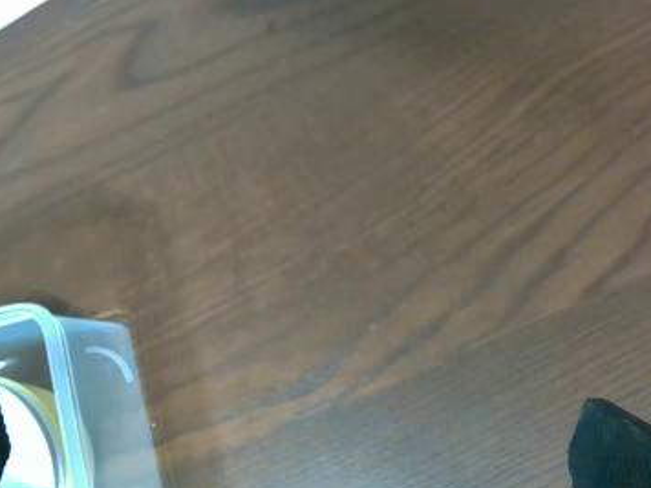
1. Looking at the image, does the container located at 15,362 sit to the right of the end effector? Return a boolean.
false
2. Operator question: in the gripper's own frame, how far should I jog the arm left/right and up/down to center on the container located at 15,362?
left: 0.169 metres; down: 0.165 metres
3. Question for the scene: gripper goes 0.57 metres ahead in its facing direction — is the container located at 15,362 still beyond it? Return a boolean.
false
